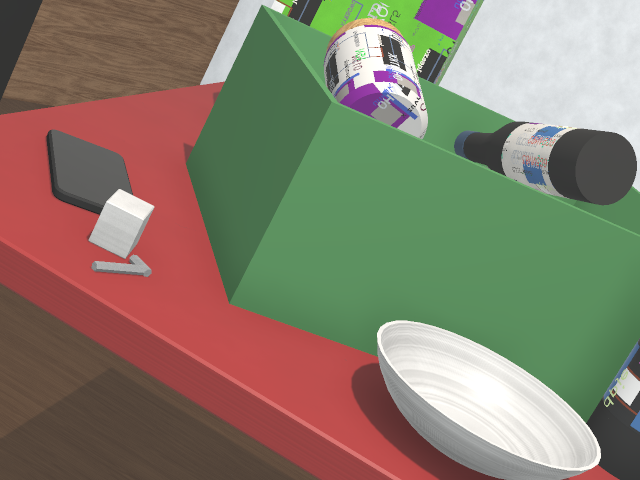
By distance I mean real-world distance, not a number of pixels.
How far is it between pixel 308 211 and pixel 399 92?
134 mm

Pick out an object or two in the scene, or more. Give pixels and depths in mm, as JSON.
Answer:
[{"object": "bowl", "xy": [482, 406], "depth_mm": 922}, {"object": "hex key", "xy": [123, 268], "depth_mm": 848}]

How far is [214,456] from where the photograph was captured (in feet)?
8.14

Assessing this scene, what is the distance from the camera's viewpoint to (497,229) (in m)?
0.92

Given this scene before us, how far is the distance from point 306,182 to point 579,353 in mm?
281

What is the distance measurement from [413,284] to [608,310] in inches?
6.65

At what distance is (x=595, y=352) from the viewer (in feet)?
3.22

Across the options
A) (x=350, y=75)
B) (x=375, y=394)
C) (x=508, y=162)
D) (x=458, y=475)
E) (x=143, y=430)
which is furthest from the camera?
(x=143, y=430)

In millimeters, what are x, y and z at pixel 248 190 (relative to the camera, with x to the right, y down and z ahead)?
(-56, -39, 950)

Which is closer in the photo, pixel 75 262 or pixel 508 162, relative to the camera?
pixel 75 262

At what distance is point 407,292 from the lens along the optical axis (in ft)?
3.03

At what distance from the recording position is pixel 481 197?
0.90 meters

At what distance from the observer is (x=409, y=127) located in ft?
3.15

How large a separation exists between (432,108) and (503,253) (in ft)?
0.97

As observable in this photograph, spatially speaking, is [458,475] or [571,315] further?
[571,315]

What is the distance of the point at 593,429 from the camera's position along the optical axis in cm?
96.6

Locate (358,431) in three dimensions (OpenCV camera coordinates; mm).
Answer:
(26, 127, 800)

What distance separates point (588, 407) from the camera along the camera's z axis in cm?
100.4
